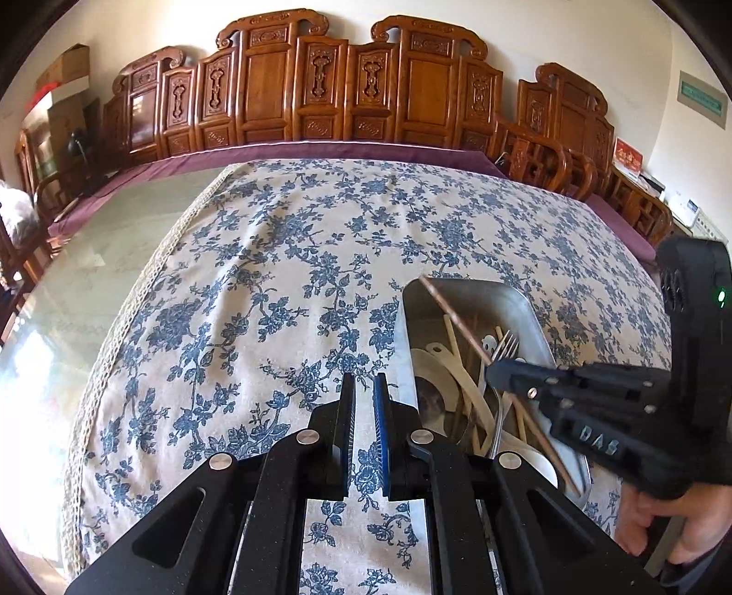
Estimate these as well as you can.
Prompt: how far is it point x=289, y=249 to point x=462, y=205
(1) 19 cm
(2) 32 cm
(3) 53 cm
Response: (2) 32 cm

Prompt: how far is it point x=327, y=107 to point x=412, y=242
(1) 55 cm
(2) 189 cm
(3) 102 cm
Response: (3) 102 cm

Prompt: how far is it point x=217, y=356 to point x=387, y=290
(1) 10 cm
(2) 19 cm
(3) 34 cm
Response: (2) 19 cm

